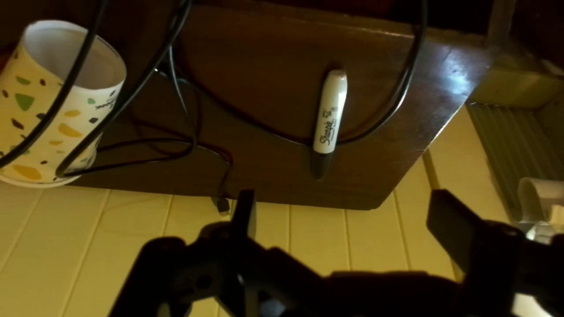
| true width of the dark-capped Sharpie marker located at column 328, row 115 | 2.2 cm |
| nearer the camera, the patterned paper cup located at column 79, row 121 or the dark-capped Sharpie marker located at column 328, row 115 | the patterned paper cup |
